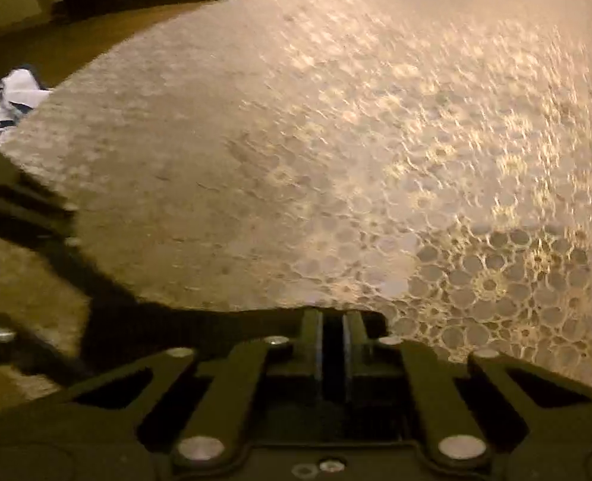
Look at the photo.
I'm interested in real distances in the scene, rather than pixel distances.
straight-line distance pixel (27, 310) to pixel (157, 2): 203 cm
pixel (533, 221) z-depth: 24 cm
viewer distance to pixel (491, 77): 33 cm
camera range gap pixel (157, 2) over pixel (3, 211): 165 cm
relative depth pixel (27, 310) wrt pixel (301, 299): 5 cm
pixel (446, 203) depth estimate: 26 cm
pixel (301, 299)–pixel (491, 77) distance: 25 cm
